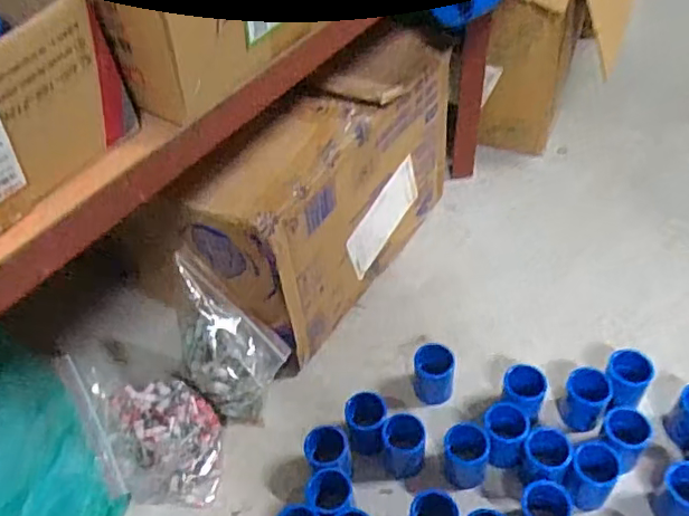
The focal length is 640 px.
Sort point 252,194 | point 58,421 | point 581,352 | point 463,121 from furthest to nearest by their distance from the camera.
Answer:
1. point 463,121
2. point 581,352
3. point 58,421
4. point 252,194

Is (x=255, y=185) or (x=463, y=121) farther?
(x=463, y=121)

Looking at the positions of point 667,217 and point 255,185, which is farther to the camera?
point 667,217

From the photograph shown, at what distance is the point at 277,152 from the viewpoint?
0.55 metres

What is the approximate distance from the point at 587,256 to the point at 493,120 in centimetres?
20.5

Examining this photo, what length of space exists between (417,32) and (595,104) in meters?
0.40

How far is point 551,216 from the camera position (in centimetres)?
79.5

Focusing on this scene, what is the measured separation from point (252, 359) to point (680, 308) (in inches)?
17.77

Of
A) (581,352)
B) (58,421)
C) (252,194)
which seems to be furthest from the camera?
(581,352)

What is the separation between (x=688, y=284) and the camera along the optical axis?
701 millimetres

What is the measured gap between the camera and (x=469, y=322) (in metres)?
0.69

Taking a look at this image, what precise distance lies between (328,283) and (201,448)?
0.20m

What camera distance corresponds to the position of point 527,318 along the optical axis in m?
0.69

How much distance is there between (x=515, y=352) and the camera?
25.87 inches

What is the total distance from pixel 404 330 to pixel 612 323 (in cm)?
21.9

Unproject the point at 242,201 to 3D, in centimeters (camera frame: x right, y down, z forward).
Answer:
(-8.3, -4.6, 51.5)

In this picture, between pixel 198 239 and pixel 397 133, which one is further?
pixel 397 133

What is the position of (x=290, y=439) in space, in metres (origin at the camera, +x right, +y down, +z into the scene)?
(-0.053, 0.176, 0.618)

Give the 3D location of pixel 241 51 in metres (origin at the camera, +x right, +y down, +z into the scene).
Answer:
(-0.067, -0.134, 0.415)

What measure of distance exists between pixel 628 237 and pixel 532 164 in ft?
0.51

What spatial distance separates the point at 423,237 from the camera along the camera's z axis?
776mm

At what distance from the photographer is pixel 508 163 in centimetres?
84.4

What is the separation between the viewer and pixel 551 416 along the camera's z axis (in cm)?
60.7
